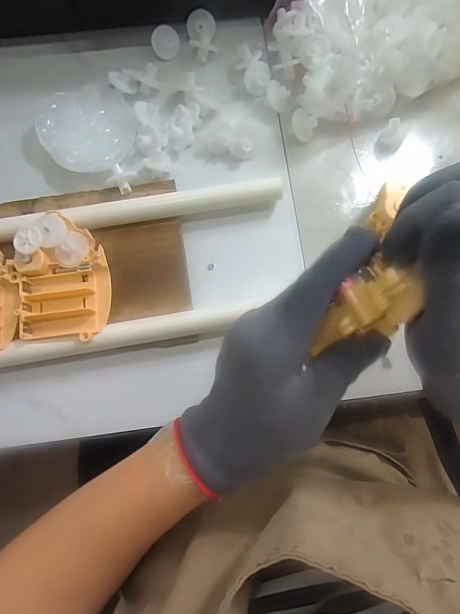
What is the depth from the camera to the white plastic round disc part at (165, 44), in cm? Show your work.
Edge pixels: (165, 24), (165, 60)
Physical span parallel to the image plane ~ 3.4 cm
Apparent span = 60 - 24 = 36 px
Focal length ~ 410 px
Distance from the camera = focal length * physical span / apparent span = 410 * 3.4 / 36 = 38.7 cm
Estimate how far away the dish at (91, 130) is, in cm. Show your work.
Edge pixels: (35, 130), (135, 130)
Physical span parallel to the image plane ~ 9.2 cm
Apparent span = 135 - 35 = 100 px
Distance from the camera = focal length * physical span / apparent span = 410 * 9.2 / 100 = 37.7 cm
